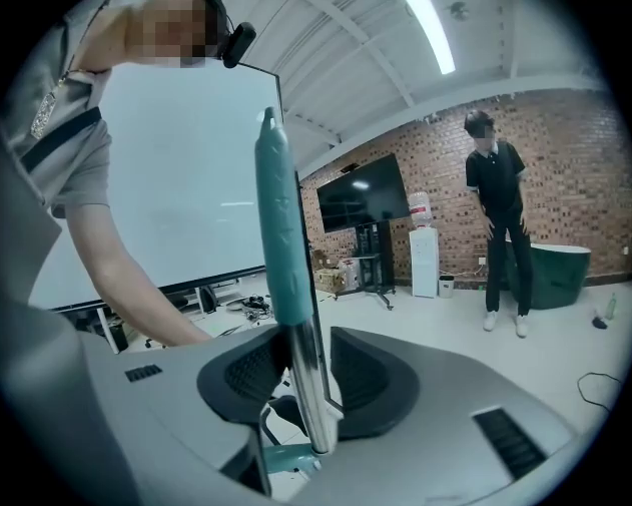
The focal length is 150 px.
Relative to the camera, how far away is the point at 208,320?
166.0cm

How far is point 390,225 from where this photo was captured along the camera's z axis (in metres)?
1.958

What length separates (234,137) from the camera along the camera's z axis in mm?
360

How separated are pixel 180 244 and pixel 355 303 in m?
1.770

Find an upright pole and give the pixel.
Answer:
(308, 390)

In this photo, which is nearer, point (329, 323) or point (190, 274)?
point (190, 274)

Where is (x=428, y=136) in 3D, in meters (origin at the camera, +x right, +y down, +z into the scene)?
(1.369, -1.410, 1.329)

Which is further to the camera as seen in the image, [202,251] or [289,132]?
[289,132]

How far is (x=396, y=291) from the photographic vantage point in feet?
6.011

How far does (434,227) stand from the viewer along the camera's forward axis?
1.564 metres

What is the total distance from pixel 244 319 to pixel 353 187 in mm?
1996

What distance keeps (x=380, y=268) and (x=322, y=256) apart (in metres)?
1.323

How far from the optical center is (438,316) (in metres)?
1.086

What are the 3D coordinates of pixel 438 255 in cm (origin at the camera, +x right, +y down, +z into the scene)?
(140.6, 2.3, 148.2)

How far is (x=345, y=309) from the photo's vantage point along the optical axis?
1639mm

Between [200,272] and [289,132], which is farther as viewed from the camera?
[289,132]

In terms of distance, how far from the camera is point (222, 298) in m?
2.440

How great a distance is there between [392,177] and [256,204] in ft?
4.558
